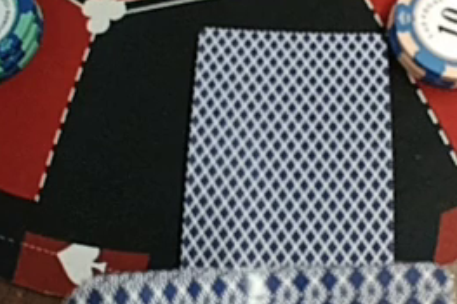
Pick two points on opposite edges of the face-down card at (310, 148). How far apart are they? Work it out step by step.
True size ≈ 6.2 cm
Edges: (188, 148), (391, 148)
Size in pixels = 391 − 188 = 203 px
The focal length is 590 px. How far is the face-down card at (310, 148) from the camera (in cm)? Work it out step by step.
Distance from the camera = focal length × true size ÷ size in pixels = 590 × 6.2 ÷ 203 = 18.0 cm
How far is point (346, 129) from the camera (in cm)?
17.9
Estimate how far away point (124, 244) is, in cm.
17.2
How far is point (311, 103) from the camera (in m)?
0.18
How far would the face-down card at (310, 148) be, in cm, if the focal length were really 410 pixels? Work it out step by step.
Distance from the camera = focal length × true size ÷ size in pixels = 410 × 6.2 ÷ 203 = 12.5 cm
